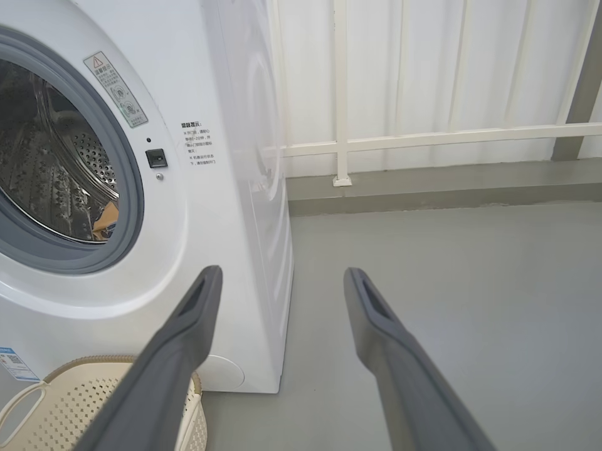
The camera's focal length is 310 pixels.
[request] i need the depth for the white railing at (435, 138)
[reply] 108.5 centimeters.
